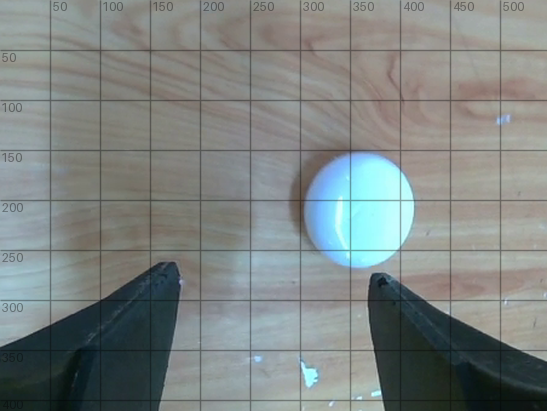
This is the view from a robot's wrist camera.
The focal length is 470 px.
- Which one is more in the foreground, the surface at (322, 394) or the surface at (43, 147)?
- the surface at (43, 147)
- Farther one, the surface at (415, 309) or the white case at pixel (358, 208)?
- the white case at pixel (358, 208)
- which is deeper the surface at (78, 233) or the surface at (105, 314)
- the surface at (78, 233)
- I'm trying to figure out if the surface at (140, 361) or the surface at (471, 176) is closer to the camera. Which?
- the surface at (140, 361)
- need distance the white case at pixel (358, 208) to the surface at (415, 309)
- 9.1 centimetres
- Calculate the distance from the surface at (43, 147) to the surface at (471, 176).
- 19.5 centimetres
